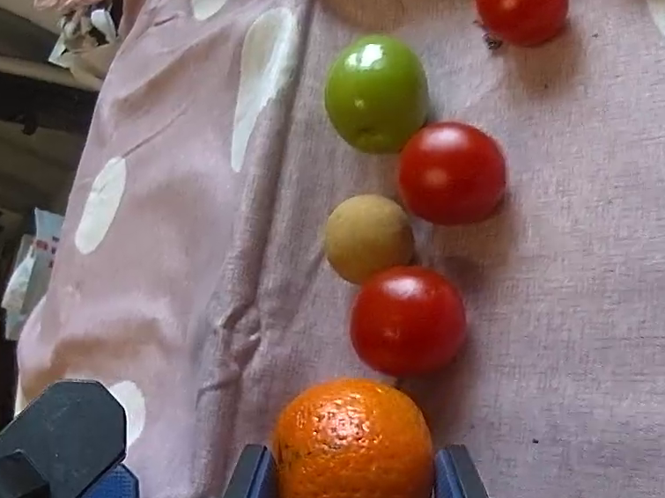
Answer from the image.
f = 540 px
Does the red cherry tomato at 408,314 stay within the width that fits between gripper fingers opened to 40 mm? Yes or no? yes
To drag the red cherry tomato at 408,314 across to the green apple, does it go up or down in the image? up
